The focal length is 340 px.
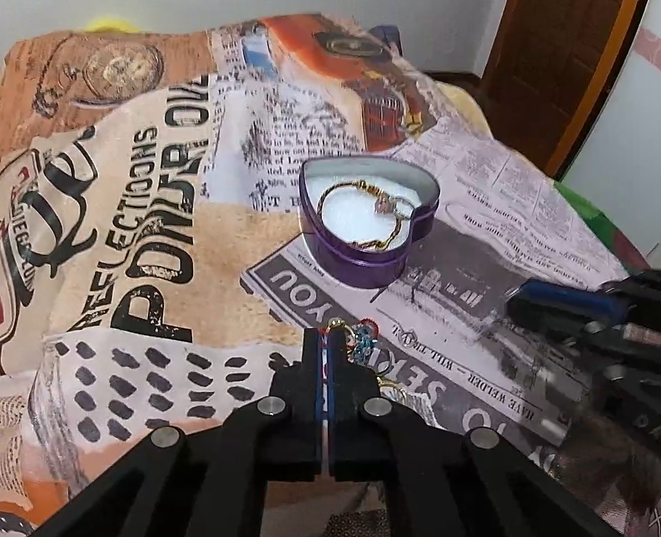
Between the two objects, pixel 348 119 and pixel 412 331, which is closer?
pixel 412 331

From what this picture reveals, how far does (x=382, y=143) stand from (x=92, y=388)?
12.35 inches

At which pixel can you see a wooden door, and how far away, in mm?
(565, 23), 1102 mm

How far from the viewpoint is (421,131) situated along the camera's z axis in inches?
13.35

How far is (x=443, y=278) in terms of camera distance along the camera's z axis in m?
0.216

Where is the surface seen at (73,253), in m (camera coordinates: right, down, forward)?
(-0.164, -0.008, 0.173)

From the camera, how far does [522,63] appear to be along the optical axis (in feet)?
4.840

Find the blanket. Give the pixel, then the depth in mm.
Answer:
(131, 228), 202 mm

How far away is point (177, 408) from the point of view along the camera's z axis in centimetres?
13.0

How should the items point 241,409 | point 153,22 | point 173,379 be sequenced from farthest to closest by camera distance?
point 153,22 → point 173,379 → point 241,409

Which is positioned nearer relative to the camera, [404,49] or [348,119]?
[348,119]

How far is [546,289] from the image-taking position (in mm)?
142

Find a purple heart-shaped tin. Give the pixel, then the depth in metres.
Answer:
(370,223), 0.221 metres

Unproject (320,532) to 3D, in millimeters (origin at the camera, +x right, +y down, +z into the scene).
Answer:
(-3, 96, 97)

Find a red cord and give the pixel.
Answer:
[372,324]

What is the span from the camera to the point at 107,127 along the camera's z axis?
0.240m

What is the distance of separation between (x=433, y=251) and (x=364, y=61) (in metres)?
0.462

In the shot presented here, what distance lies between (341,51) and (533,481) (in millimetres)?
658

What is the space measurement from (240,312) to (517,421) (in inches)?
6.47

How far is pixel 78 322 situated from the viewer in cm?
13.7

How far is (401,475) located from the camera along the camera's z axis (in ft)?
0.187
